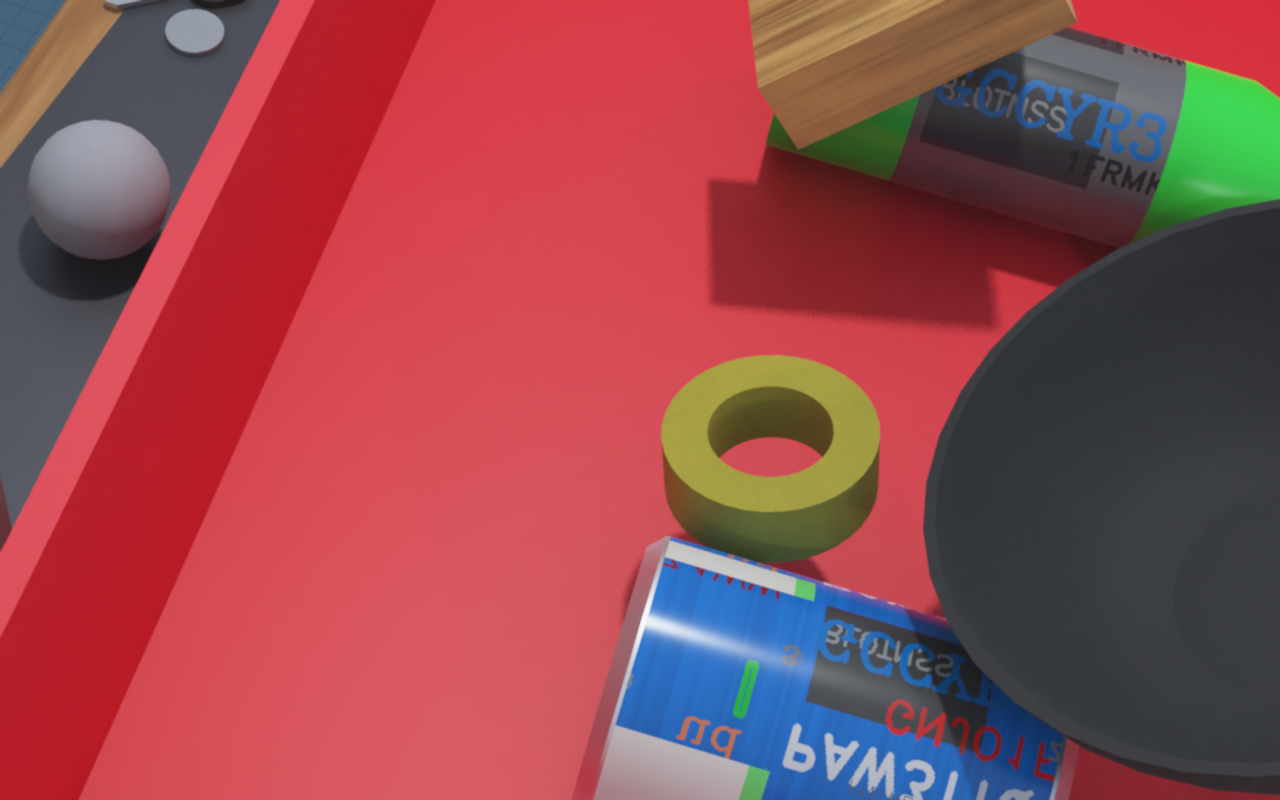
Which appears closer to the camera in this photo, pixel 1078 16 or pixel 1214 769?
pixel 1214 769

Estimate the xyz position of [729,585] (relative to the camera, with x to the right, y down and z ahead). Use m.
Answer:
(0.021, 0.044, 0.510)

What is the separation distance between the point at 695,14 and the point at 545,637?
23.7cm

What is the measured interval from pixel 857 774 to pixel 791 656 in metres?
0.031

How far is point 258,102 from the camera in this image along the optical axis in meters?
0.512

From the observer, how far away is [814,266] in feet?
2.157

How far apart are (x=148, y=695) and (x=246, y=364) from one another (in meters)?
0.092

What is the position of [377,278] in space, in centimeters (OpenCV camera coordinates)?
(-7.7, -3.6, 63.3)

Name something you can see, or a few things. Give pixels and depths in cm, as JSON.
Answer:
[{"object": "ball", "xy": [99, 189], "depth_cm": 59.7}]

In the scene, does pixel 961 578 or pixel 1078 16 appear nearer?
pixel 961 578

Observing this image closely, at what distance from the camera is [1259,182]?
0.632 metres

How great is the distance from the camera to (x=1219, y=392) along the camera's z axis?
54.9 cm

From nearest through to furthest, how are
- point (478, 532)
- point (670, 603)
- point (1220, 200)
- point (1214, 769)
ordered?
point (1214, 769), point (670, 603), point (478, 532), point (1220, 200)

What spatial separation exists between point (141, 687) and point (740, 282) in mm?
216

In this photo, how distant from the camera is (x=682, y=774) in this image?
0.495 metres

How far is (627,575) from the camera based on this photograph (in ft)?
1.933

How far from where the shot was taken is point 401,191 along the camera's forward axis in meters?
0.652

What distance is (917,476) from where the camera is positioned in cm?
62.0
